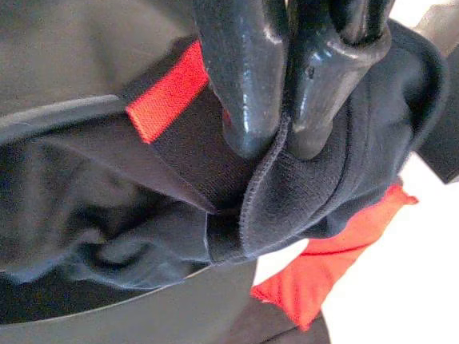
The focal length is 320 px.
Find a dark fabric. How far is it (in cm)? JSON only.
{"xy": [320, 194], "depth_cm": 10.1}
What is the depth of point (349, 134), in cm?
10.8
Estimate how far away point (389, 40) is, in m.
0.06
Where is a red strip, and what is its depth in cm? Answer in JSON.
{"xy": [165, 98], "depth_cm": 10.2}
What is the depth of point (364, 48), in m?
0.06
